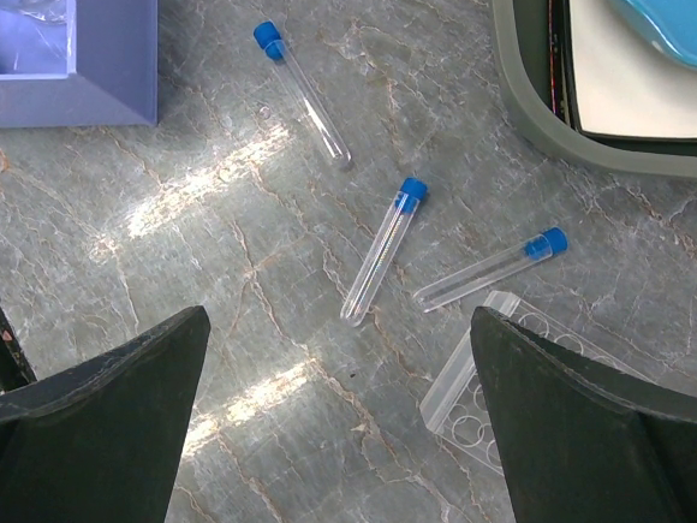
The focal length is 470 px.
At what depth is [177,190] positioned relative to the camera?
262mm

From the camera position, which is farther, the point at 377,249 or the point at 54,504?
the point at 377,249

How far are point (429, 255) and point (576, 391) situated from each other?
6.79 inches

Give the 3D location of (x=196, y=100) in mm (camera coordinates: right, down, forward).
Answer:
(-86, -91, 262)

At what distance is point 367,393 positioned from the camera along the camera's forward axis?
0.839ft

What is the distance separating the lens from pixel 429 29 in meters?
0.257

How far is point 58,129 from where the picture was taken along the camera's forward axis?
0.868 feet

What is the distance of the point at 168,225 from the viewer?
26.1 centimetres

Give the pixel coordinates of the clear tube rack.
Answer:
(456, 384)

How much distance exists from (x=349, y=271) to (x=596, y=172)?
144mm

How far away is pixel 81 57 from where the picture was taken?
7.45 inches

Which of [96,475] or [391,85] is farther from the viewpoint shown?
[391,85]

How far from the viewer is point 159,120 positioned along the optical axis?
0.262 m

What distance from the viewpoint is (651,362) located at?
0.820 feet

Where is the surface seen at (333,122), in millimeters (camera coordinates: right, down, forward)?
(-8, -77, 258)

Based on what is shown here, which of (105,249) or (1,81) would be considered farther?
(105,249)

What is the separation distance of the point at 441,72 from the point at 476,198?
0.236ft

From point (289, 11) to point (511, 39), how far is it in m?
0.130
